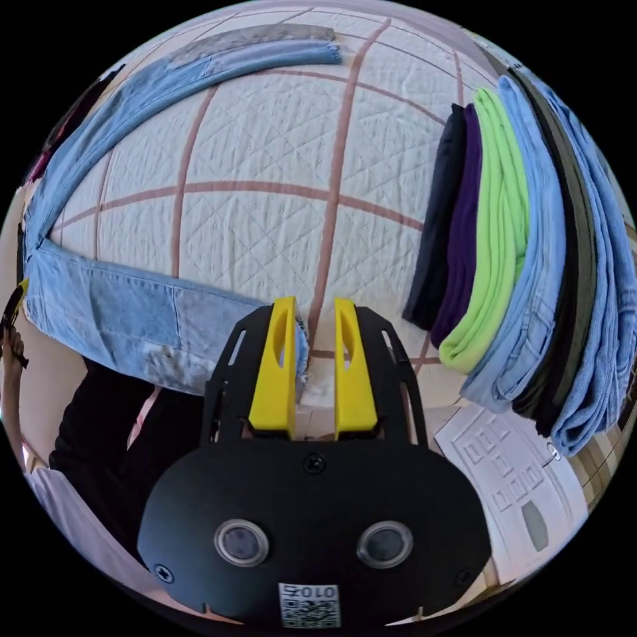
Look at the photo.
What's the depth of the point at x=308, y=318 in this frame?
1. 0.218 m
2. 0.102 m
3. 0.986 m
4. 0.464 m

1

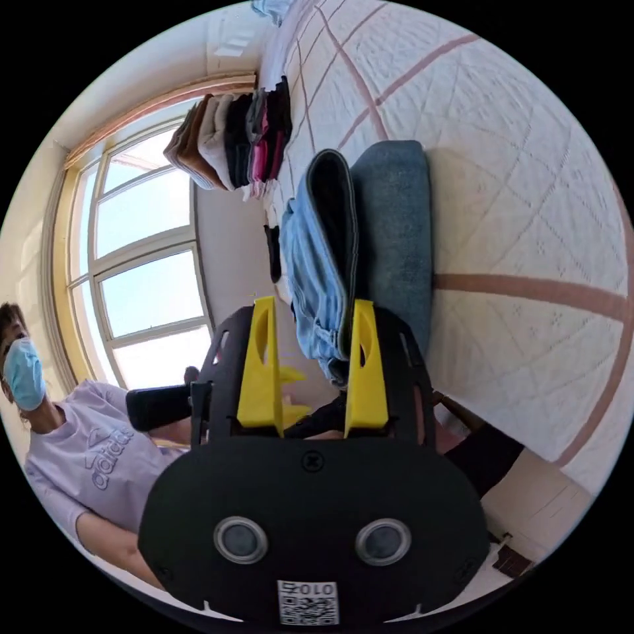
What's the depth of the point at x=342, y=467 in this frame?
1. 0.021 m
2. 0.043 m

2

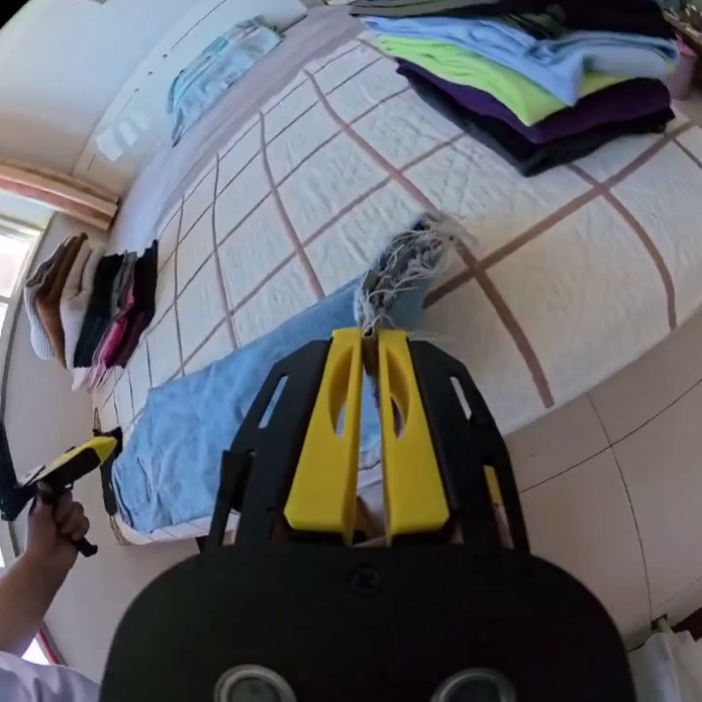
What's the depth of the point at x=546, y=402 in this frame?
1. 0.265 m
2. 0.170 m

1

